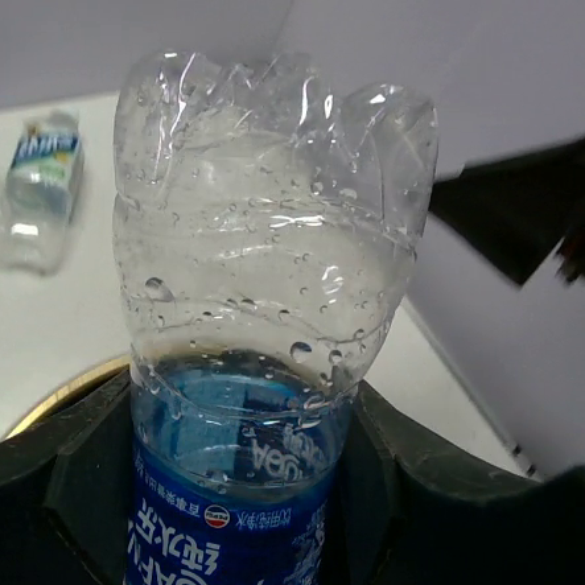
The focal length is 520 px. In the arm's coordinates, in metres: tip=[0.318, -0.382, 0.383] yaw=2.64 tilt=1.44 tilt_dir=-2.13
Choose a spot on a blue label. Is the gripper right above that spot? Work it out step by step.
Blue label: at (239, 395)
Spot straight below the gripper: (94, 545)
Offset right in the picture ≈ -0.013 m, ignoring height (the point only appears right of the landing spot because of the viewpoint)
Offset up in the picture ≈ -0.020 m, ignoring height (the point only appears above the landing spot because of the viewpoint)
Picture right, in the arm's axes = (cos(yaw), sin(yaw)) = (cos(2.64), sin(2.64)) = (-0.877, 0.481)
Picture up, in the arm's axes = (-sin(yaw), cos(yaw)) = (-0.481, -0.877)
Move = offset right × picture right + offset up × picture up = -0.013 × (-0.877, 0.481) + (-0.020) × (-0.481, -0.877) = (0.021, 0.011) m
Goal = tip + move = (0.318, -0.382) + (0.021, 0.011) = (0.339, -0.371) m
Length of the move = √(0.021² + 0.011²) = 0.024 m
Lined up (within 0.02 m)? 0.024 ≥ 0.02, so no
